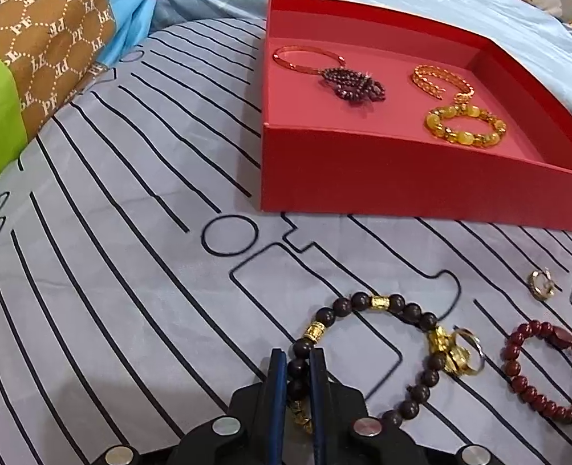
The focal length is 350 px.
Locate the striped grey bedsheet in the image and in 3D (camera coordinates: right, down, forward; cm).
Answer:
[97, 325], at (-7.7, 3.6, 12.4)

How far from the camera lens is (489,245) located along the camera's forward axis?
0.552ft

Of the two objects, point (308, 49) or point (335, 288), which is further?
point (308, 49)

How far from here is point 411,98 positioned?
0.26m

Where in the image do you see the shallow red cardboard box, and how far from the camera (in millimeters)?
[439, 182], 149 millimeters

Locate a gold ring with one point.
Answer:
[465,351]

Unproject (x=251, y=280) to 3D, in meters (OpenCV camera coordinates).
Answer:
(-0.014, 0.020, 0.144)

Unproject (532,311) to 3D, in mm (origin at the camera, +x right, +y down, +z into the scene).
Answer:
(127, 38, 145)

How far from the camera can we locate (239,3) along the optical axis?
33.7 centimetres

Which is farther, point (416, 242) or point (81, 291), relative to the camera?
point (416, 242)

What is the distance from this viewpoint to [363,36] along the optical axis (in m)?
0.31

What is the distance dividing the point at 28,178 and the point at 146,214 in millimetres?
93

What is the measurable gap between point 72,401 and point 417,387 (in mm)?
133

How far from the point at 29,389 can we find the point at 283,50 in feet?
1.00

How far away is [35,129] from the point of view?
204 mm

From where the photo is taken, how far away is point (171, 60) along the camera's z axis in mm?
267

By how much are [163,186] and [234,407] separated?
0.404 feet

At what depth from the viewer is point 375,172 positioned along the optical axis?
14.5 cm

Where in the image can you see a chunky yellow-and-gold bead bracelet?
(465, 125)

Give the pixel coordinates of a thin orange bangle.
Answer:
(305, 56)

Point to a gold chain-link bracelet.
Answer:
(439, 79)

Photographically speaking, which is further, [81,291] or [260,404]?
[81,291]

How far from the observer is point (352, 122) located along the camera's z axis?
221 millimetres
